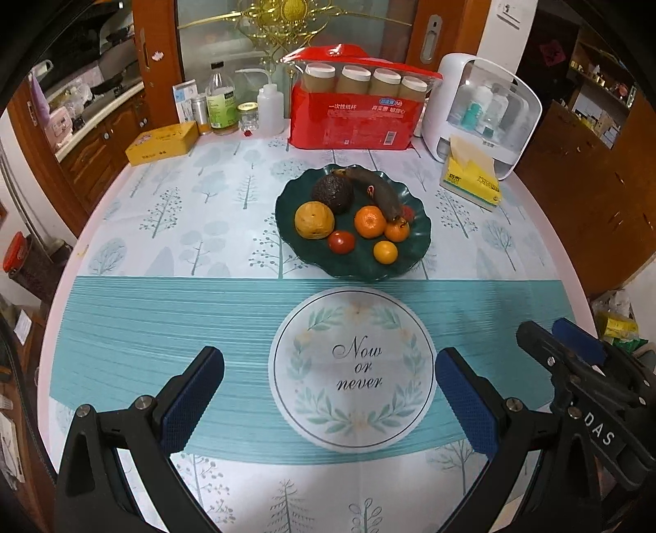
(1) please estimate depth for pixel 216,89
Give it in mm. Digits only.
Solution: 428
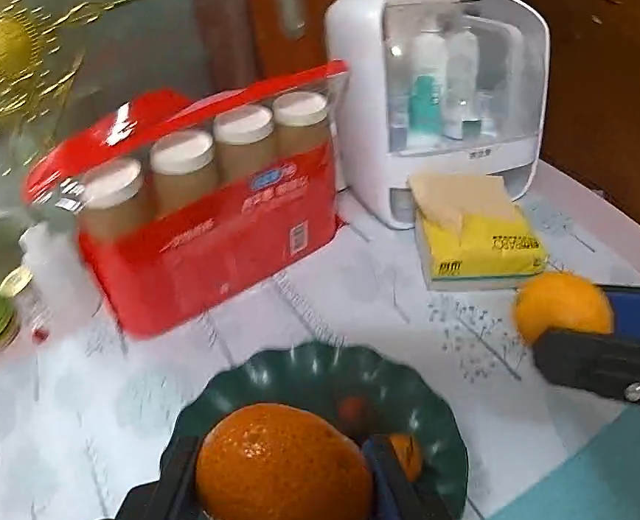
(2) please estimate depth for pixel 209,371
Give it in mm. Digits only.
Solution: 425
